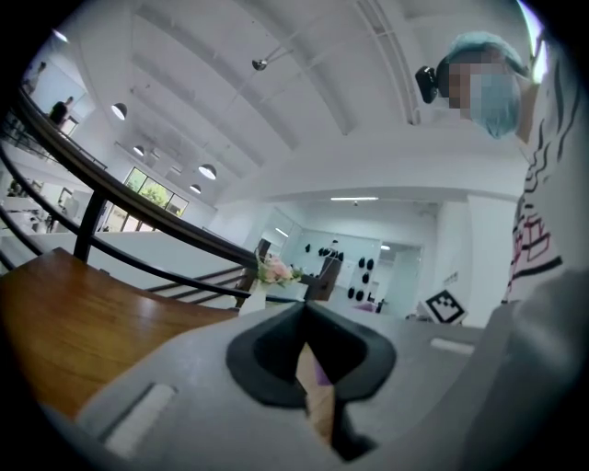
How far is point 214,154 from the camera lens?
14.063 feet

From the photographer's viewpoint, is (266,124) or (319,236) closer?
(266,124)

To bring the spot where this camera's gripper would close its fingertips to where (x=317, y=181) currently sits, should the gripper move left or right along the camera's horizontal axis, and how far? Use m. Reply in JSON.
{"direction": "right", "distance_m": 0.312}

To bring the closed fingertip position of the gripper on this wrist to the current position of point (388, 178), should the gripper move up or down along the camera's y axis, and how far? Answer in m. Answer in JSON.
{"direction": "up", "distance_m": 0.769}

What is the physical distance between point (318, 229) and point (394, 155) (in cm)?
360.8

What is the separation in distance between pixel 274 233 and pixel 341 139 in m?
3.481

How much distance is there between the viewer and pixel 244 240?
3690 millimetres

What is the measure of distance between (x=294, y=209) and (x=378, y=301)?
4207 millimetres

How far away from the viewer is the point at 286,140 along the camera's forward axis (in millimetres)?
3490

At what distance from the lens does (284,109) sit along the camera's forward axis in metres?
2.715

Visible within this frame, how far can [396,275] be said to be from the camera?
3.472 meters

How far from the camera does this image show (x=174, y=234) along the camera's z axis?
18.55 inches

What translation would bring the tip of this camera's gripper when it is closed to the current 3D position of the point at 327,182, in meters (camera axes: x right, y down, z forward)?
(0.450, -0.893, 1.992)

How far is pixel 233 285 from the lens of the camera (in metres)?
2.054

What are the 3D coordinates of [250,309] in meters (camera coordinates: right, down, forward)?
(-0.194, 0.304, 0.513)

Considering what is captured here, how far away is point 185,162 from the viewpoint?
443.7 cm

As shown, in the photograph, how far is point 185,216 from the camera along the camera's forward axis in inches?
187.45

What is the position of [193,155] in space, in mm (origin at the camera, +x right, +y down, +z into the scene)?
(-4067, -3100, 4221)

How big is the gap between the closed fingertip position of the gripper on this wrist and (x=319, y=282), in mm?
1621

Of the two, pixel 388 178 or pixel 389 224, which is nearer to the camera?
pixel 388 178

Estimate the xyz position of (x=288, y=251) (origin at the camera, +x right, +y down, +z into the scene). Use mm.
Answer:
(-365, 610, 5154)

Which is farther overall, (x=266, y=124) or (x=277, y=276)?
(x=266, y=124)

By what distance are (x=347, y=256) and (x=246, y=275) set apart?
3.126m

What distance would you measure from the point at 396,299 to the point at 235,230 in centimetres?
515.6

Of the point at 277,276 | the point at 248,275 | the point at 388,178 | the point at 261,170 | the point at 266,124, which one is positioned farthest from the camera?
the point at 261,170

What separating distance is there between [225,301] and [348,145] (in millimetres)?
3449

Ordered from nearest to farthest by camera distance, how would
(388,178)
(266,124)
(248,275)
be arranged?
(388,178) < (248,275) < (266,124)
